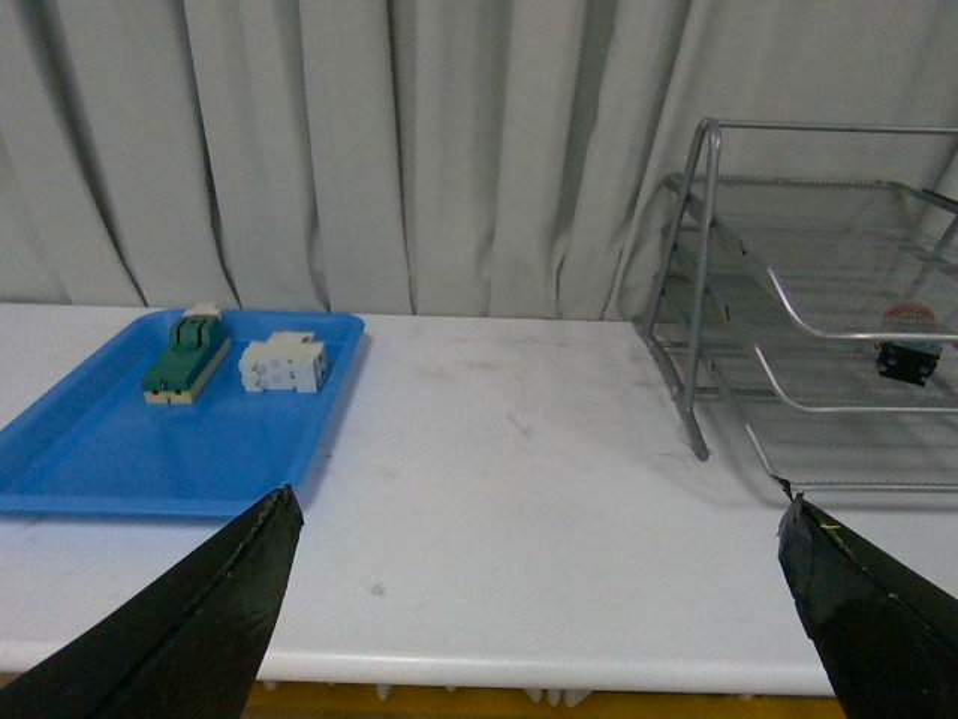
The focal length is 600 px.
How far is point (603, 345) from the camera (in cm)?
72.6
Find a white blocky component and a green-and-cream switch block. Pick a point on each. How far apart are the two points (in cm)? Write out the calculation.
White blocky component: at (282, 364), depth ≈ 59.7 cm
Green-and-cream switch block: at (187, 358), depth ≈ 60.8 cm
Offset across the image ≈ 10.1 cm
Depth offset = 60.8 - 59.7 = 1.1 cm
Total distance = √(offset across the image² + depth offset²) = √(10.1² + 1.1²) = 10.2 cm
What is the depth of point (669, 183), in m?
0.650
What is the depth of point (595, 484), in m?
0.507
